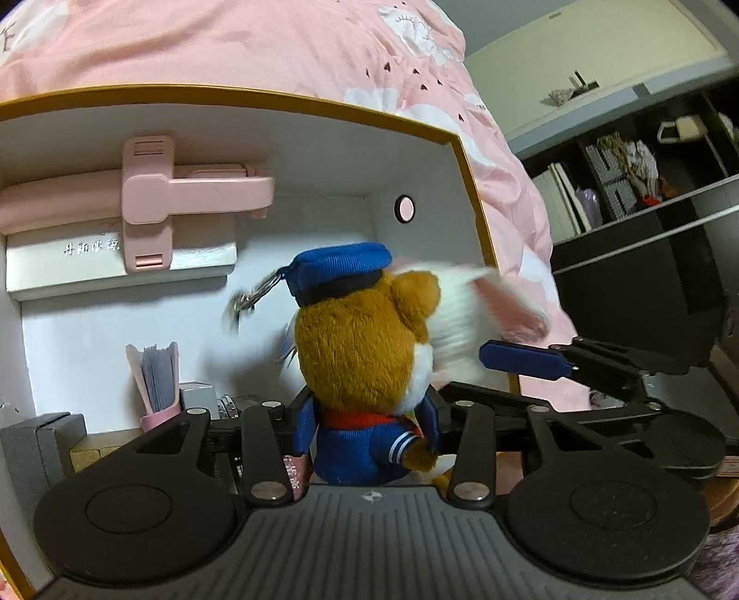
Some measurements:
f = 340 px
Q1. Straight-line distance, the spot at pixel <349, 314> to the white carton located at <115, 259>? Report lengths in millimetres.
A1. approx. 150 mm

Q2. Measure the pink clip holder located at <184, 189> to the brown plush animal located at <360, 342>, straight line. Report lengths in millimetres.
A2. approx. 125 mm

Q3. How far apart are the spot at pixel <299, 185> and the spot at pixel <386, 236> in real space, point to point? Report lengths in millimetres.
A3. approx. 89 mm

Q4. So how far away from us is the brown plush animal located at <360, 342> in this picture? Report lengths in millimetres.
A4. approx. 116 mm

